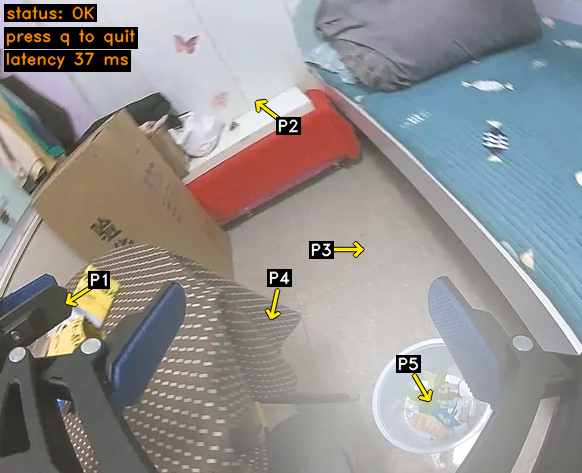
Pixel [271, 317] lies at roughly 53.1 centimeters from the camera.
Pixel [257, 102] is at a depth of 146.2 centimeters.
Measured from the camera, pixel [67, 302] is 11.6 centimeters away.
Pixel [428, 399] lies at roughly 65.2 centimeters from the camera.
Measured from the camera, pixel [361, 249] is 110.8 centimeters away.
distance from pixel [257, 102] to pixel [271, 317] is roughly 126.1 centimeters
